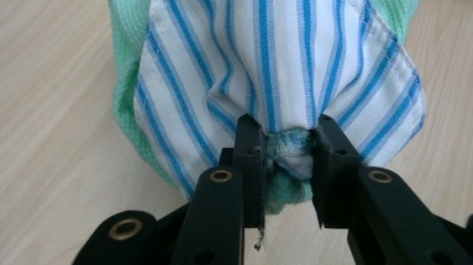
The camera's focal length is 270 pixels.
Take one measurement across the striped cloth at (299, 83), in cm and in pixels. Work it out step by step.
Physical size ≈ 9.9 cm
Opposite edges: (137, 83), (419, 83)
Apparent size = 419 − 137 = 282 px
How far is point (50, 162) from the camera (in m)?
0.161
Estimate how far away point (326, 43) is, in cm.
8.8
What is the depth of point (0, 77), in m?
0.173
